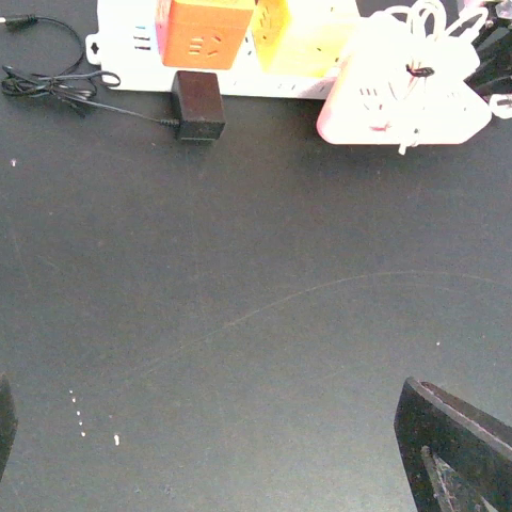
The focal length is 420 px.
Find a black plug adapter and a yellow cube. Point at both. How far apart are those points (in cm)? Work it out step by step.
Black plug adapter: pixel (196, 98), depth: about 32.2 cm
Yellow cube: pixel (301, 36), depth: about 31.5 cm
Difference across the image: about 9.1 cm
Depth difference = 32.2 - 31.5 = 0.7 cm
Total distance = sqrt(difference across the image^2 + depth difference^2) = sqrt(9.1^2 + 0.7^2) = 9.1 cm
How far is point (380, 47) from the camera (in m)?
0.328
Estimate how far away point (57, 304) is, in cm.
27.7
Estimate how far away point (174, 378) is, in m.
0.278
